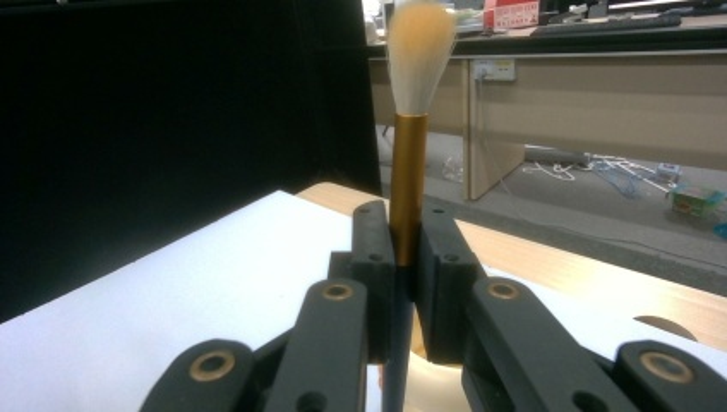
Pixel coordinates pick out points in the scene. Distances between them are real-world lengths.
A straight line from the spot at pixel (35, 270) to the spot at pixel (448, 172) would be 1933 millimeters long.
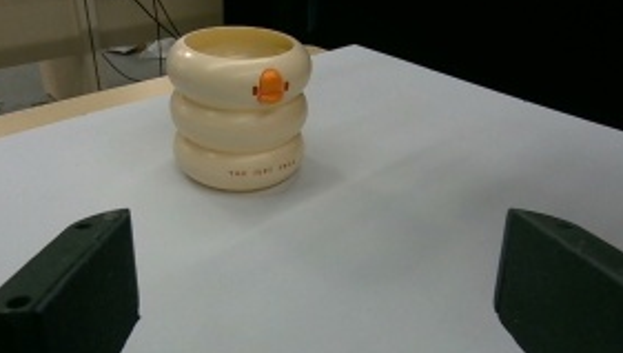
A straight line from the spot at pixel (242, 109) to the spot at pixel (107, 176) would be 128 millimeters long.
